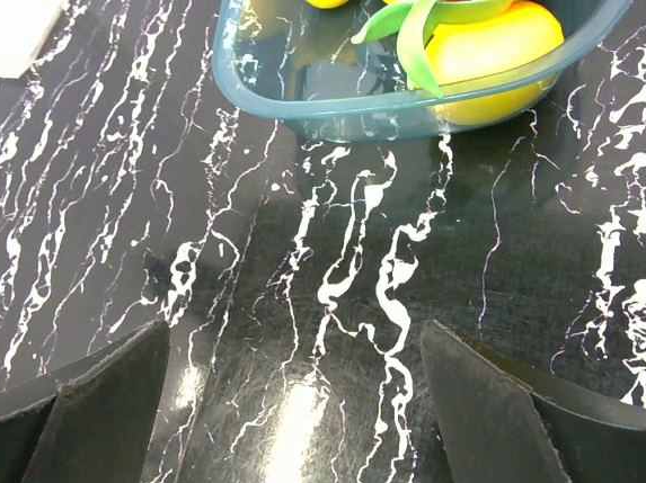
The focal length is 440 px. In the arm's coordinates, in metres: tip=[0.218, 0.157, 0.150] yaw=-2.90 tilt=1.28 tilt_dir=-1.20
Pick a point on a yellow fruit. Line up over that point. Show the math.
Yellow fruit: pixel (501, 44)
Going straight down, the gripper lands at: (383, 385)
Error right in the picture: about 0.092 m
Error up in the picture: about 0.166 m
Picture right, in the arm's axes = (cos(yaw), sin(yaw)) = (cos(-2.90), sin(-2.90)) = (-0.971, -0.239)
Picture up, in the arm's axes = (-sin(yaw), cos(yaw)) = (0.239, -0.971)
Move = error right * picture right + error up * picture up = 0.092 * (-0.971, -0.239) + 0.166 * (0.239, -0.971) = (-0.050, -0.183) m
Target = tip + move = (0.218, 0.157) + (-0.050, -0.183) = (0.168, -0.026) m
Distance to move = sqrt((-0.050)^2 + (-0.183)^2) = 0.190 m
Already lined up (within 0.02 m)? 0.190 >= 0.02, so no
